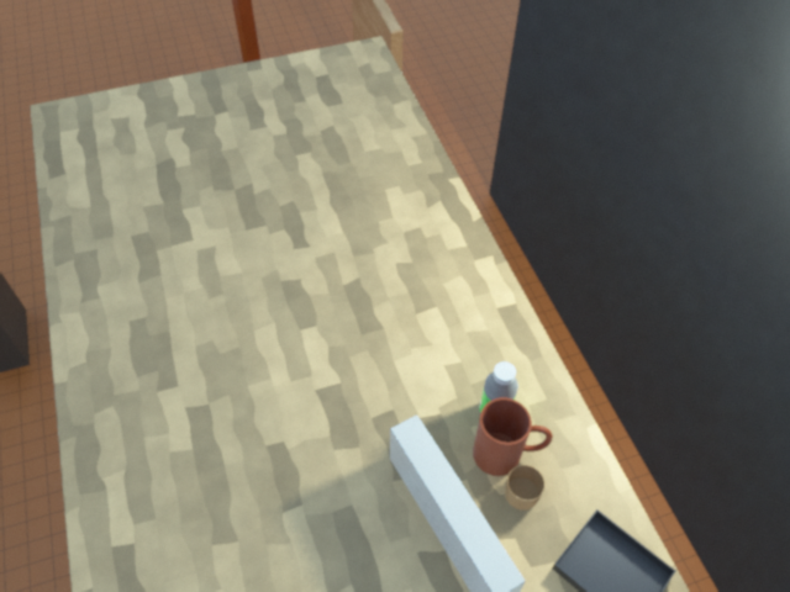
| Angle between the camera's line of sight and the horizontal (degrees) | 54 |
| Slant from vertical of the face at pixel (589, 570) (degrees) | 90 |
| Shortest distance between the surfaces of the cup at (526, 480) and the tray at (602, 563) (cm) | 6.7 |
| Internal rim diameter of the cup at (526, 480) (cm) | 5.1 |
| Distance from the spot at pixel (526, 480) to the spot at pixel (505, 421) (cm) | 9.0 |
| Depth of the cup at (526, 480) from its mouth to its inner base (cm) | 3.9 |
